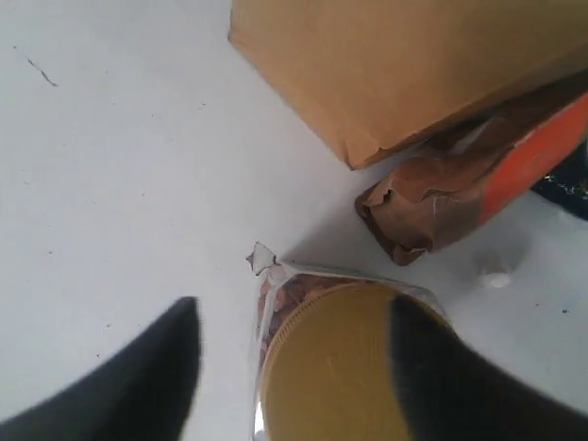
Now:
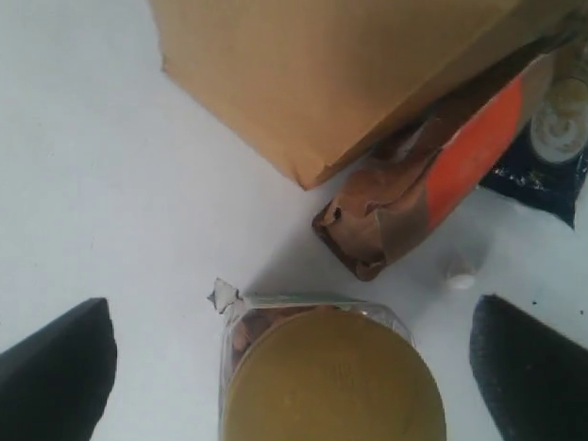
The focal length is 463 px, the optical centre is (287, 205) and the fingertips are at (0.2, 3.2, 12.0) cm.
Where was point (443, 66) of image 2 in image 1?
[543, 66]
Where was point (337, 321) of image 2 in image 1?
[384, 296]
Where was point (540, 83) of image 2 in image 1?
out of view
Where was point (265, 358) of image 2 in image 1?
[313, 319]
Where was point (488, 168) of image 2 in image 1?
[545, 172]
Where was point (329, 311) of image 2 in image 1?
[375, 285]
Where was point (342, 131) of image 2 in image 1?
[411, 117]
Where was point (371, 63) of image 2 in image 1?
[465, 54]
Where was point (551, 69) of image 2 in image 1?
out of view
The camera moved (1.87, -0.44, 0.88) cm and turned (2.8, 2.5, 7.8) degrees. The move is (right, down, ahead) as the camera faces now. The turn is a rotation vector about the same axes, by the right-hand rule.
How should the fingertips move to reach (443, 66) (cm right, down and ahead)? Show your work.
Match in image 1: (543, 66)
Lens distortion: small
Corrected for the turn = (543, 66) rotated by (-2.8, -2.5, -7.8) degrees = (495, 62)
Disparity in x = 495 - 443 = 52 px
Pixels from centre = 495 - 287 = 208 px
Depth = (focal length · move right - pixels from centre · move ahead) / disparity = (463 · 1.87 - 208 · 0.88) / 52 = (865.81 - 183.04) / 52 = 682.77 / 52 = 13.1 cm
Right of the camera = (x - centre x) · depth / focal length = (443 - 287) · 13.1 / 463 = 4.4 cm
Down from the camera = (y - centre y) · depth / focal length = (66 - 205) · 13.1 / 463 = -3.9 cm
From the fingertips = (right, down, depth) - fingertips = (4.4, -3.9, 13.1) - (0.2, 3.2, 12.0) = (4.2, -7.1, 1.1) cm
Would the fingertips close on that exact spot? no
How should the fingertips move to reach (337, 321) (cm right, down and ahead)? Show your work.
Match in image 1: (384, 296)
Lens distortion: small
Corrected for the turn = (384, 296) rotated by (-2.8, -2.5, -7.8) degrees = (377, 306)
Disparity in x = 377 - 337 = 40 px
Pixels from centre = 377 - 287 = 90 px
Depth = (focal length · move right - pixels from centre · move ahead) / disparity = (463 · 1.87 - 90 · 0.88) / 40 = (865.81 - 79.2) / 40 = 786.61 / 40 = 19.7 cm
Right of the camera = (x - centre x) · depth / focal length = (337 - 287) · 19.7 / 463 = 2.1 cm
Down from the camera = (y - centre y) · depth / focal length = (321 - 205) · 19.7 / 463 = 4.9 cm
From the fingertips = (right, down, depth) - fingertips = (2.1, 4.9, 19.7) - (0.2, 3.2, 12.0) = (1.9, 1.7, 7.7) cm
Would the fingertips close on that exact spot? no
